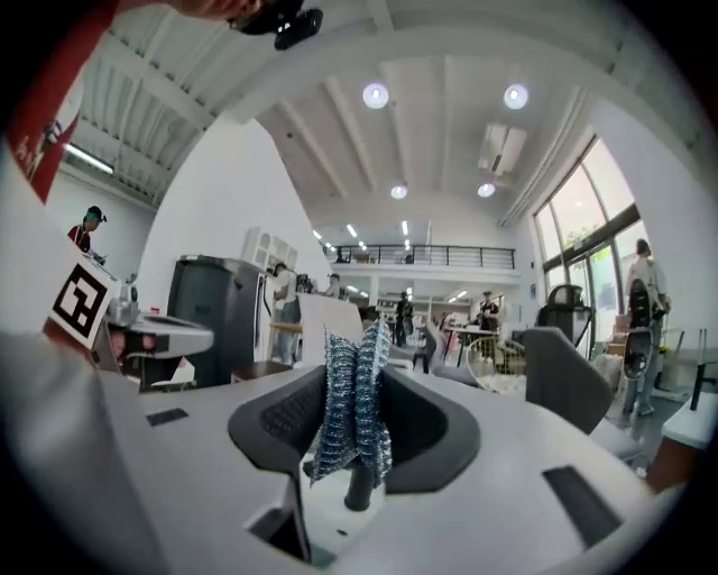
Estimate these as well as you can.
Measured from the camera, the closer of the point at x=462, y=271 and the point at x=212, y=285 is the point at x=212, y=285.
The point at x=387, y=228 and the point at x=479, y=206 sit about 3.5 meters from each other.
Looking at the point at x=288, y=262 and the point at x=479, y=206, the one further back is the point at x=479, y=206.
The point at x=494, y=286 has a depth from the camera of 4.9 meters.
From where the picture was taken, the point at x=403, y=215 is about 5.7 meters away.
